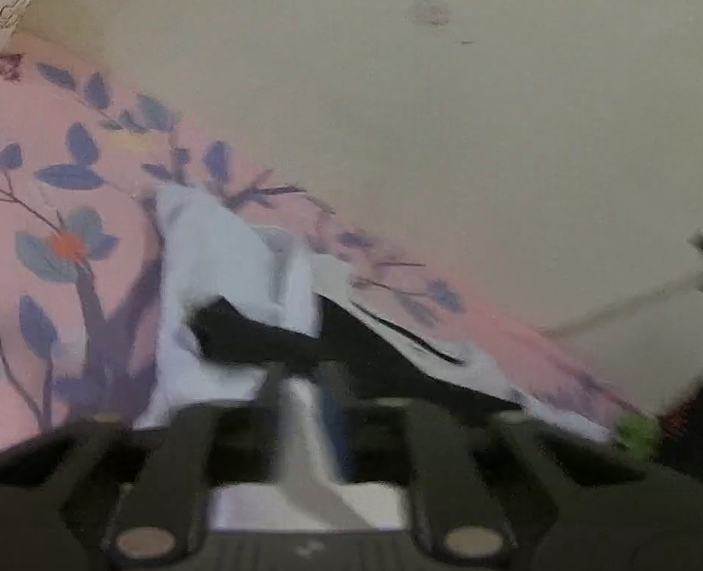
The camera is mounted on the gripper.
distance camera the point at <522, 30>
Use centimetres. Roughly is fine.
41 cm.

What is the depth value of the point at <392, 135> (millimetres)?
473 mm.

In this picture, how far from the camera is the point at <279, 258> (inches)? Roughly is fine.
15 in.

